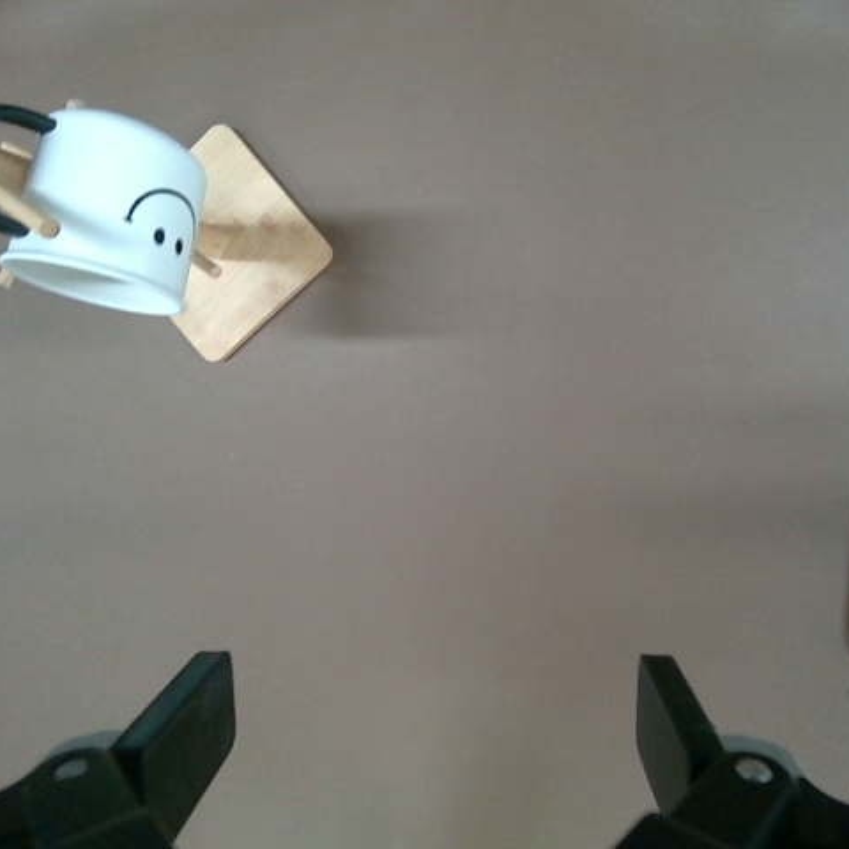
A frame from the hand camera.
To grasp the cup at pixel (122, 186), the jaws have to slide left.
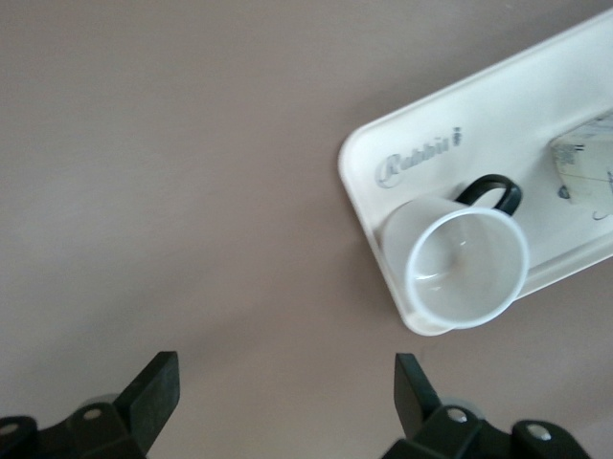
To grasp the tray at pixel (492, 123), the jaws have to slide right.
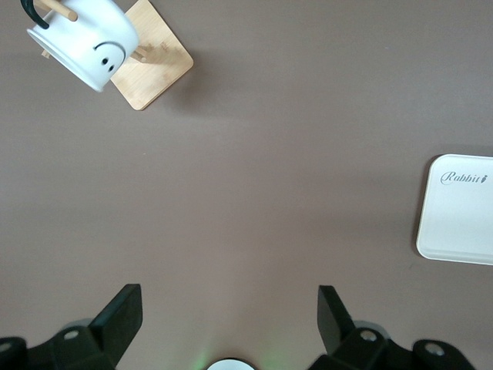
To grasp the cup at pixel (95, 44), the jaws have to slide left.
